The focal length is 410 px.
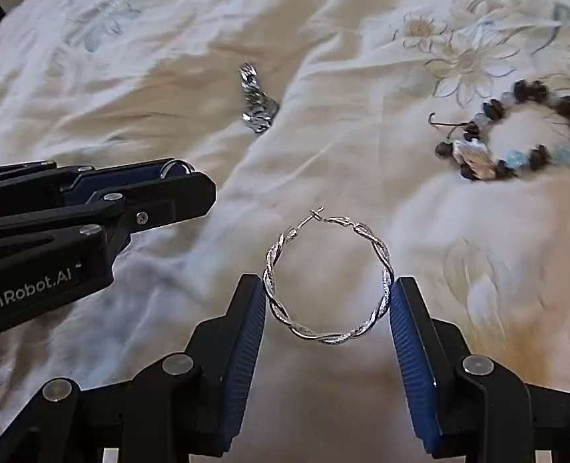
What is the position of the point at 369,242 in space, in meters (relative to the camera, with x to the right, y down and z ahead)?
(0.039, 0.005, 0.187)

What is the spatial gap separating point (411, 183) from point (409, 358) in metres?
0.119

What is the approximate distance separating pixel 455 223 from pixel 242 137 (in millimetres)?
134

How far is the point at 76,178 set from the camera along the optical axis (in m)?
0.162

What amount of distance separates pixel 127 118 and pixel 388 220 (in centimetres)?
18.6

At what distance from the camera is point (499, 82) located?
0.192m

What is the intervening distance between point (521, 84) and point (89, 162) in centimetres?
26.7

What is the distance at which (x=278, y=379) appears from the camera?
17.0 cm

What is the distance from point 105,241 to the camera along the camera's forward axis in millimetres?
104

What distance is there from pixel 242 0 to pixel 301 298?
220 millimetres

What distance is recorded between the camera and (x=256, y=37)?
256 mm

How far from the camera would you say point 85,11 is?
421 mm

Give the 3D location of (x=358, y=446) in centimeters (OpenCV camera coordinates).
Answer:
(2.7, 8.7, 14.7)

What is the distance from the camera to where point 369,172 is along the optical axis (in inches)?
7.99

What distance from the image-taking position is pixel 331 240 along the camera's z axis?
0.634ft

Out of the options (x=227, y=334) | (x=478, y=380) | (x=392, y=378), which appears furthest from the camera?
(x=392, y=378)

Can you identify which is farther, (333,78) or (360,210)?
(333,78)

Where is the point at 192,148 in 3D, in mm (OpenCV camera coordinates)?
(-59, -51, 253)

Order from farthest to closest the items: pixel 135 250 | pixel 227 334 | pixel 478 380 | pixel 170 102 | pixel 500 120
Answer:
pixel 170 102
pixel 135 250
pixel 500 120
pixel 227 334
pixel 478 380

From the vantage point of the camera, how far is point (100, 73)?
302 mm

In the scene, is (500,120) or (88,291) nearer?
(88,291)

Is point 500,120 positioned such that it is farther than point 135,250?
No

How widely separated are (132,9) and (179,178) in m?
0.292
